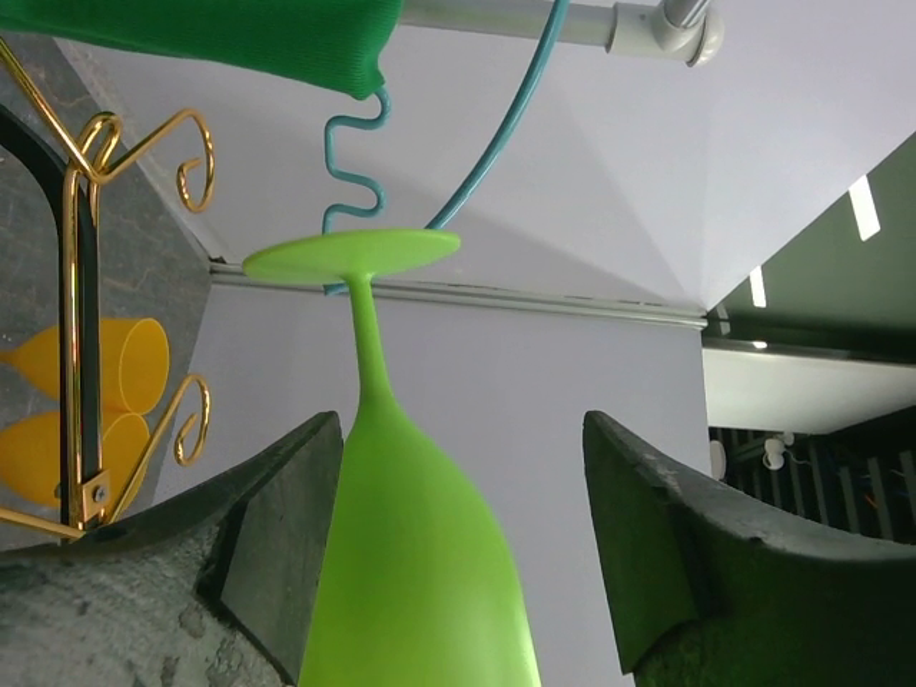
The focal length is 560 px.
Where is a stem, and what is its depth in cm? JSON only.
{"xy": [369, 357], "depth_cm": 19.7}
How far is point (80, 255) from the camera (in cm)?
21.5
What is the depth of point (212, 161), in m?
0.34
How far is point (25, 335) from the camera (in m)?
0.56
